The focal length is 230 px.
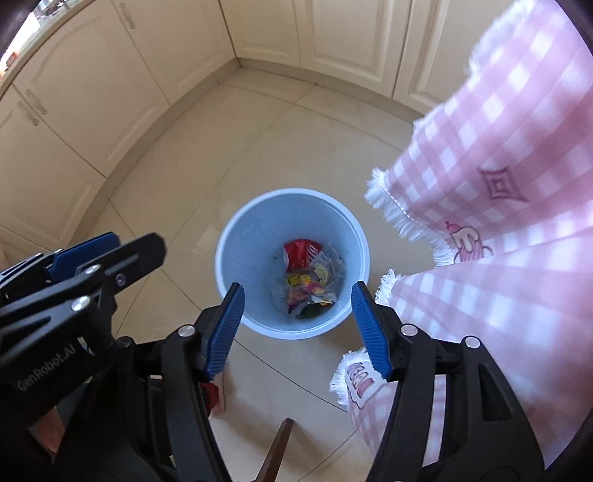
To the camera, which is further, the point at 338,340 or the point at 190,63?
the point at 190,63

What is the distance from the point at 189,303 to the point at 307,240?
0.395 meters

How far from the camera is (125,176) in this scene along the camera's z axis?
2.556ft

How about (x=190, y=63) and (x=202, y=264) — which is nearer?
(x=202, y=264)

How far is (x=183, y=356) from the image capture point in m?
0.059

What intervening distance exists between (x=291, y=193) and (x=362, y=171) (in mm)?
398

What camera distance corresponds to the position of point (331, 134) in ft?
2.445

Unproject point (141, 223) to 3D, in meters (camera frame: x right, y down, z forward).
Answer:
(-0.575, -0.022, 0.699)

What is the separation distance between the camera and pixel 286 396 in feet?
1.609

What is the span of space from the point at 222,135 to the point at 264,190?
32.0 cm

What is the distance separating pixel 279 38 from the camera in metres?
0.692

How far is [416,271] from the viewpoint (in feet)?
1.849

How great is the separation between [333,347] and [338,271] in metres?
0.204

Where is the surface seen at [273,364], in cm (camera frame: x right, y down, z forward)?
(-6.4, 35.4, 52.4)

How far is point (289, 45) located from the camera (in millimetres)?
708

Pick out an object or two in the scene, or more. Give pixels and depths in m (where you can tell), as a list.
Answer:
- dark wooden stick [276, 445]
- red can [302, 252]: 0.550 m
- pink checked tablecloth [500, 167]
- light blue bin [241, 237]: 0.392 m

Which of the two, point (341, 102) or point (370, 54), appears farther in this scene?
point (341, 102)

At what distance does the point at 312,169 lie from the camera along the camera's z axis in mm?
701
